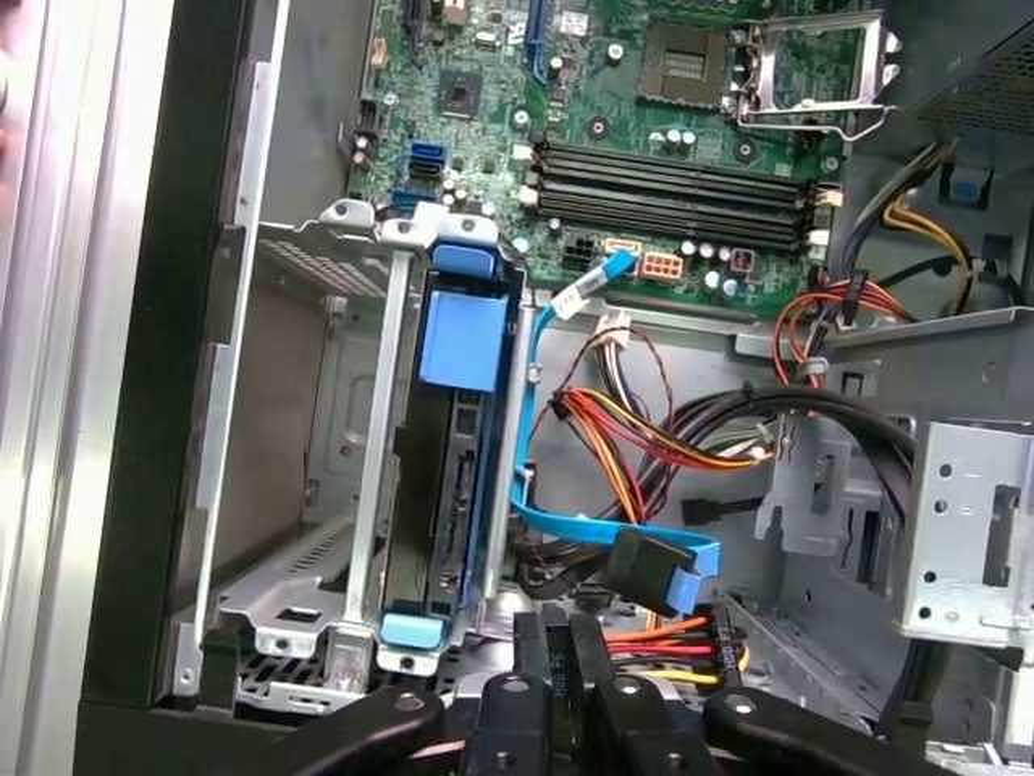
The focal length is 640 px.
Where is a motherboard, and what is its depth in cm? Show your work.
Pixel: (572, 122)
Edges: (349, 138), (840, 159)
Span in pixels = √((840 - 349)² + (159 - 138)²) = 491 px
Physical span ≈ 24.4 cm
Distance = focal length · physical span / span in pixels = 640 · 24.4 / 491 = 31.8 cm
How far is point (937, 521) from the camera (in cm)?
17.6
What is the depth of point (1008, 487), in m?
0.176
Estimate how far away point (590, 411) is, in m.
0.285
